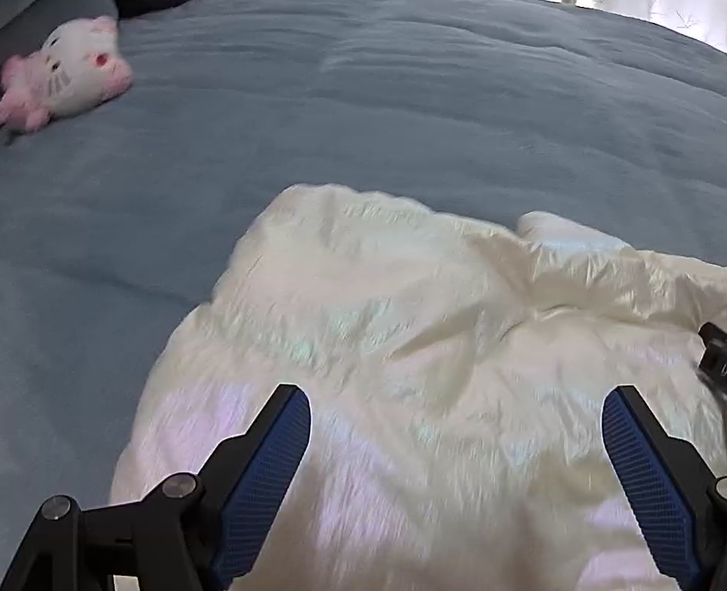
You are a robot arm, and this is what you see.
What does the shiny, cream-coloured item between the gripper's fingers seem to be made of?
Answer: It seems to be made of a glossy, padded fabric.
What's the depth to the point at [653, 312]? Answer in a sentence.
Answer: Judging by eye, the point at [653, 312] is 9.8 inches from the camera.
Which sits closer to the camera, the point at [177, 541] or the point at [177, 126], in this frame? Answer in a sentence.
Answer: Looking at the point at [177, 541] and the point at [177, 126], what sits nearer the lens is the point at [177, 541].
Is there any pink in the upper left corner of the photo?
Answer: Yes, there is some pink in the upper left corner.
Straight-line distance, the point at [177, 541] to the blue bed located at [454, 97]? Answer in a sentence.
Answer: The real-world distance between the point at [177, 541] and the blue bed located at [454, 97] is approximately 22.5 inches.
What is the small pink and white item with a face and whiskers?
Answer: A plush toy
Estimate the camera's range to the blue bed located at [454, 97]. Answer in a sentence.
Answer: Along the camera's viewing axis, the blue bed located at [454, 97] is 21.2 inches out.
